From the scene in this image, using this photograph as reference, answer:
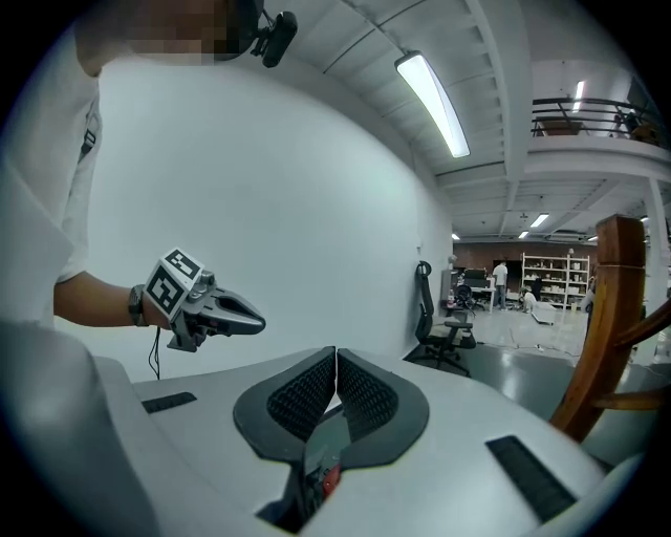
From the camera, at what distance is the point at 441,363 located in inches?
56.48

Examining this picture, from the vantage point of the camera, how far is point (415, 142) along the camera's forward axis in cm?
146.6

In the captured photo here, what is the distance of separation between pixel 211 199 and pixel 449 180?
114.65 inches

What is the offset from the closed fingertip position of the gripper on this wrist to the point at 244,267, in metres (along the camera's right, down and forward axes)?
(-0.358, -0.057, 0.462)

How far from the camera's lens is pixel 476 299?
4017 mm

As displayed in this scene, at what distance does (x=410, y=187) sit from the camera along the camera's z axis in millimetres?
1460

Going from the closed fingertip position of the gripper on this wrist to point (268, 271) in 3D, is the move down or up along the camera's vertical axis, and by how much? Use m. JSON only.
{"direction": "up", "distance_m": 0.044}

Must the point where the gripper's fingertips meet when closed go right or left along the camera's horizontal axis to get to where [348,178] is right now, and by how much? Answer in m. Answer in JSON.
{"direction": "right", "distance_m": 0.070}

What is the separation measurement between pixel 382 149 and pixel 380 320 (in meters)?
1.41

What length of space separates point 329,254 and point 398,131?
1661mm

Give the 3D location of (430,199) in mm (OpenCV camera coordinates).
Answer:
(1249, -940, 1880)

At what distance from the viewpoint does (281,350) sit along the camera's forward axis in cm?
67.7

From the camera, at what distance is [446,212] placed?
2483 millimetres

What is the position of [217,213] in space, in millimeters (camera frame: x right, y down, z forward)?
(-447, -206, 487)

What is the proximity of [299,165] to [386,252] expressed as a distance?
0.84 meters

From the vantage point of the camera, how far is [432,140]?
4.519ft

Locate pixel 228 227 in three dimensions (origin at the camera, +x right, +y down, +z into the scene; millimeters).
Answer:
(-415, -158, 517)

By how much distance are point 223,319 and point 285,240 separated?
51.9 centimetres

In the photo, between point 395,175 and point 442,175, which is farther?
point 442,175

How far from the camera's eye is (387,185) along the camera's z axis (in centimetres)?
117.2

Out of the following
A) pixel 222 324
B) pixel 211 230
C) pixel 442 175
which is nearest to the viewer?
pixel 222 324

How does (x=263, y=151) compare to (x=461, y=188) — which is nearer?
(x=263, y=151)

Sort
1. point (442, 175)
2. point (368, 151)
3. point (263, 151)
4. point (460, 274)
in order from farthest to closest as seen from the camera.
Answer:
point (460, 274) > point (442, 175) > point (368, 151) > point (263, 151)

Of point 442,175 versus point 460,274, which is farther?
point 460,274

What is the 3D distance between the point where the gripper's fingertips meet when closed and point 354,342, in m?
1.00

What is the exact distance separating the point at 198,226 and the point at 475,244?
6603 millimetres

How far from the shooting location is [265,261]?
62.2cm
